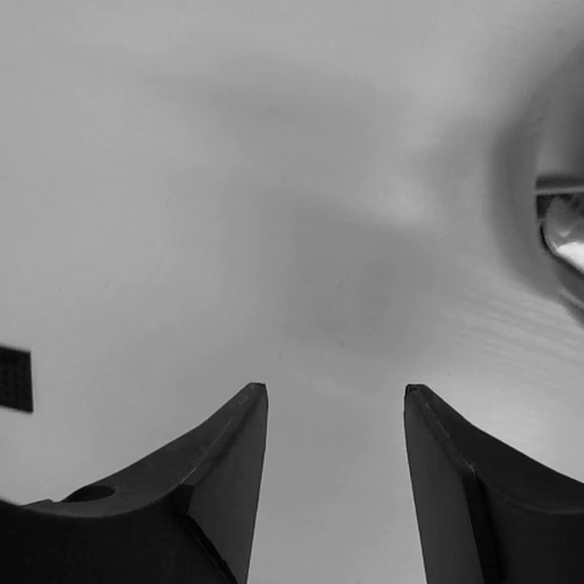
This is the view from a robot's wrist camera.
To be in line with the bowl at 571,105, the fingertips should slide 107 millimetres right.
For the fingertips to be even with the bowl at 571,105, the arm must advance 143 millimetres.
